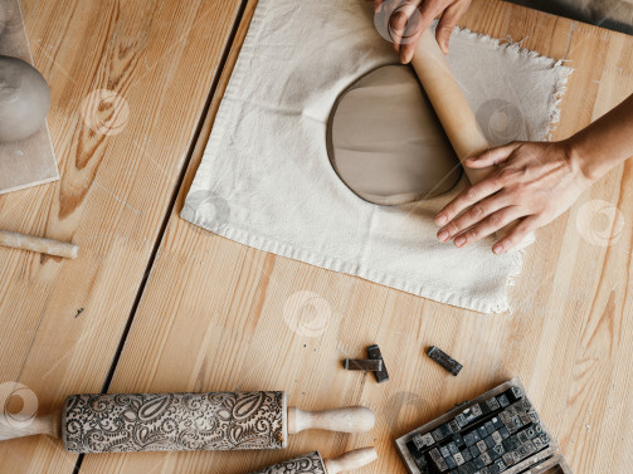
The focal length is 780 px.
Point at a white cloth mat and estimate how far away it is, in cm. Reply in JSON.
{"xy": [295, 164], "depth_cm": 89.1}
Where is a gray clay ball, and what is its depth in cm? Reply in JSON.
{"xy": [1, 98], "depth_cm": 79.7}
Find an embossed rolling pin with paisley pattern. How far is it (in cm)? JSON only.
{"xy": [173, 421], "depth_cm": 77.4}
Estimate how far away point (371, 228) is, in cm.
88.1
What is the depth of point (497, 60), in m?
0.94
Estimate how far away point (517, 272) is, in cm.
87.7
